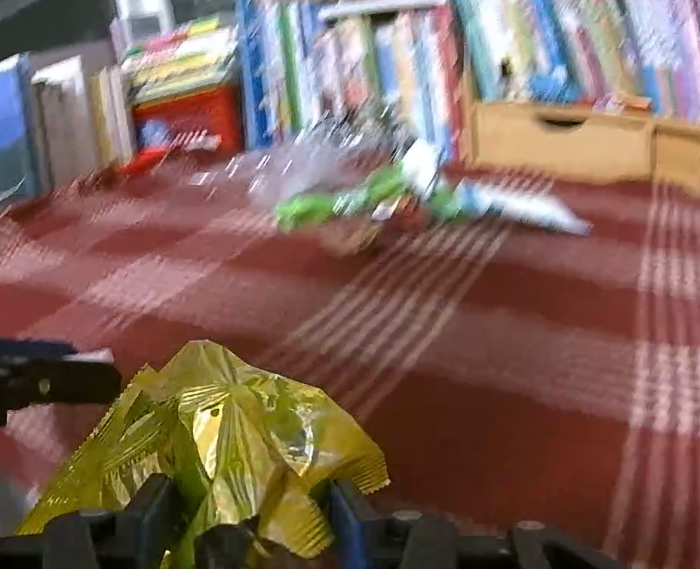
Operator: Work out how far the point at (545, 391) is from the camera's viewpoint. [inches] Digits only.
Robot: 10.6
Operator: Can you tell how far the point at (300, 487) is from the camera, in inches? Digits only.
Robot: 4.9
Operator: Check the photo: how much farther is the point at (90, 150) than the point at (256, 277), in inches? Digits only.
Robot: 16.9
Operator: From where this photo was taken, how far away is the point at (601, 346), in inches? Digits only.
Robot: 11.9
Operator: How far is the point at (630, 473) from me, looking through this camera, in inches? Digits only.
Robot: 8.3
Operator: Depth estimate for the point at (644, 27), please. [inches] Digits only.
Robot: 23.2
